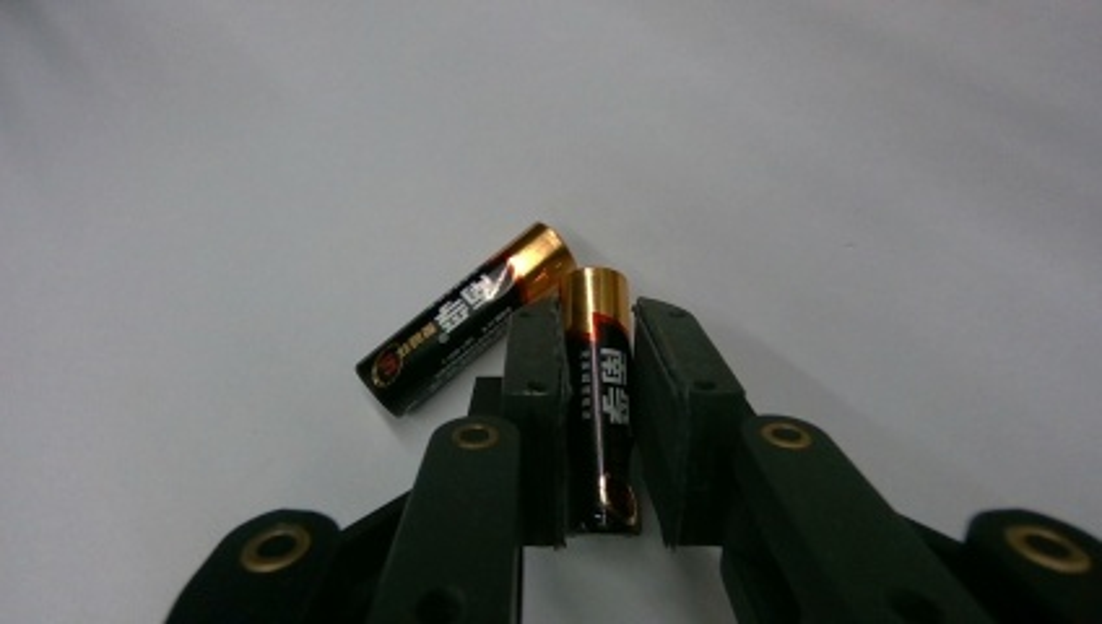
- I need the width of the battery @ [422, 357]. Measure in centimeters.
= 1.4
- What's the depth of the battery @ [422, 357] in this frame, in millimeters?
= 111
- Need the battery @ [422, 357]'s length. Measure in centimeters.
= 4.8
